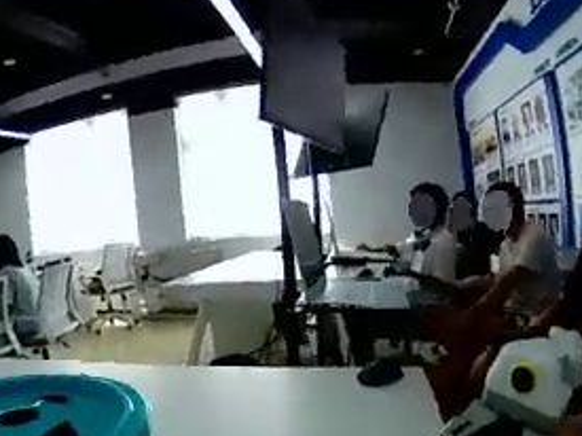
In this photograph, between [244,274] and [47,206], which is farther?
[47,206]

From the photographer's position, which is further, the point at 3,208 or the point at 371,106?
the point at 3,208

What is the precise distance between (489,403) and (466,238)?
248.9cm

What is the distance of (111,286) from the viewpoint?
4334 mm

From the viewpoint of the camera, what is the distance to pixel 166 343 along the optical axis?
3737mm

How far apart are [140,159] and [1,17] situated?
2539mm

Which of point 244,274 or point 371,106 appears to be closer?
point 371,106

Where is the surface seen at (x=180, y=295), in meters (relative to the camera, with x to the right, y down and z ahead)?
(-0.594, 0.416, 2.339)

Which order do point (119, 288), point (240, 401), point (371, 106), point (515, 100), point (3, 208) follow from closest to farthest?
point (240, 401) < point (371, 106) < point (515, 100) < point (119, 288) < point (3, 208)

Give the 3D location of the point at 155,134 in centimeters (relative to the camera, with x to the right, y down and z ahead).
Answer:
(-153.0, -101.8, 503.0)

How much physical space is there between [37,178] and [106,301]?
202.5 centimetres

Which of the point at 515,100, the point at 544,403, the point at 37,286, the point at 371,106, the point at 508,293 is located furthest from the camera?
the point at 515,100

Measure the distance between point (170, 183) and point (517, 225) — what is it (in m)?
3.821

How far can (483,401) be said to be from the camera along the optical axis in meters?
0.349

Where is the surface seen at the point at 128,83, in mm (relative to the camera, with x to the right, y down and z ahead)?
(-1785, -1636, 4823)

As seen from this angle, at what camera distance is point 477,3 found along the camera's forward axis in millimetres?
3185

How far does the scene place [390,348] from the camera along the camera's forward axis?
2.639 meters

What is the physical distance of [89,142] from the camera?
503.1 cm

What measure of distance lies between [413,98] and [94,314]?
423.2cm

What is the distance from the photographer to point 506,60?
292.5cm

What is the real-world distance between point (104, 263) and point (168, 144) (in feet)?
5.162

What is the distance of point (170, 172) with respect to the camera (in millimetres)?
5006

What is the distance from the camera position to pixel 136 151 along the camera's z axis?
16.516 ft
